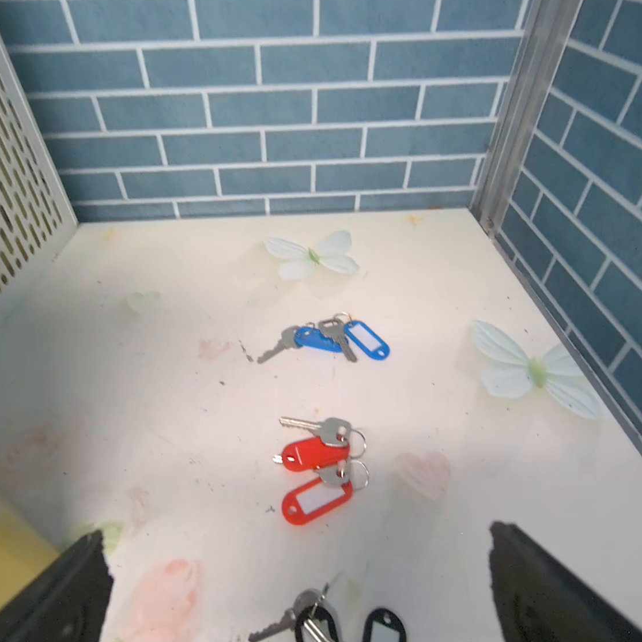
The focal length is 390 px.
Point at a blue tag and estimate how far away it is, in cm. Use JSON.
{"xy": [358, 330], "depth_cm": 36.5}
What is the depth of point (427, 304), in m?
0.39
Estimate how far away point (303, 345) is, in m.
0.35
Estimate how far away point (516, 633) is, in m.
0.08
